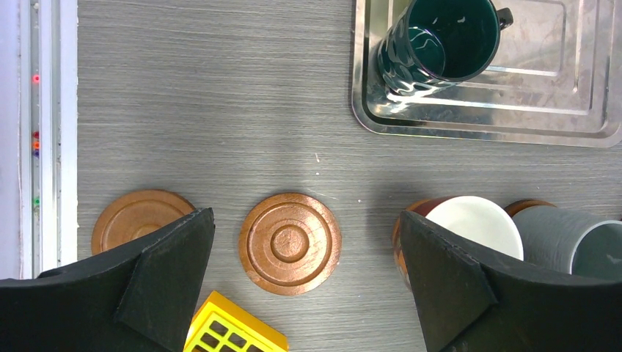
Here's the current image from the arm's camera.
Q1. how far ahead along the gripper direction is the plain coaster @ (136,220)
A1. About 87 millimetres.

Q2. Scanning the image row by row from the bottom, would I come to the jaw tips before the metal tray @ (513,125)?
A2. Yes.

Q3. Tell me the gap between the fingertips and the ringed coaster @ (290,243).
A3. It measures 197 millimetres.

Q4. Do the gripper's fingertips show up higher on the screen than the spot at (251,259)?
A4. Yes.

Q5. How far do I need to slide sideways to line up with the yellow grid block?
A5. Looks like 74 millimetres left.

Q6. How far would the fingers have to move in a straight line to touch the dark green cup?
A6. My estimate: 296 millimetres.

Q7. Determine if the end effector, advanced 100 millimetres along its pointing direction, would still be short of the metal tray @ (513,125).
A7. yes

